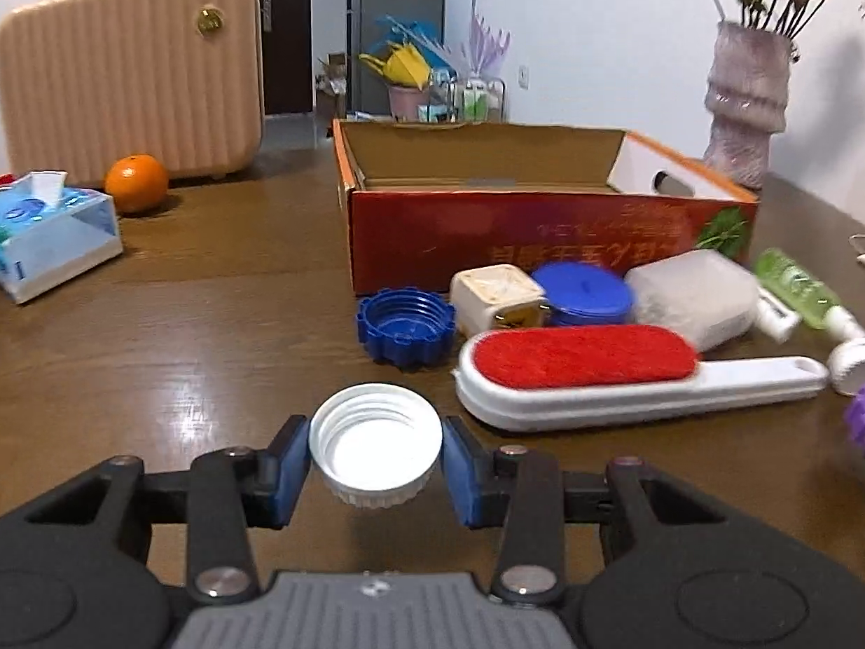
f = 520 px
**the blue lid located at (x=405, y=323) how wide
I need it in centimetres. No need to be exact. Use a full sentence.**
The breadth of the blue lid located at (x=405, y=323) is about 5cm.

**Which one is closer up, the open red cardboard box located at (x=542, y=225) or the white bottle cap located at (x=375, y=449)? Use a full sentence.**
In this photo, of the open red cardboard box located at (x=542, y=225) and the white bottle cap located at (x=375, y=449), the one closer to the camera is the white bottle cap.

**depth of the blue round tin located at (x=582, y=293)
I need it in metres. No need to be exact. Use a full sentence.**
From where the picture was taken, the blue round tin located at (x=582, y=293) is about 0.29m away.

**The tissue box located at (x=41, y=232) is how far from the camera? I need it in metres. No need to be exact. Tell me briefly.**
The tissue box located at (x=41, y=232) sits 0.33m from the camera.

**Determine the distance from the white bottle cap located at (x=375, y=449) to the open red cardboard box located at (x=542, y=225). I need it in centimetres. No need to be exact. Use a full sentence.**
Between the white bottle cap located at (x=375, y=449) and the open red cardboard box located at (x=542, y=225), the distance is 23cm.

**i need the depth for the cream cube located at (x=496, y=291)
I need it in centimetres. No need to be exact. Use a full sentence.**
The cream cube located at (x=496, y=291) appears at a camera distance of 28cm.

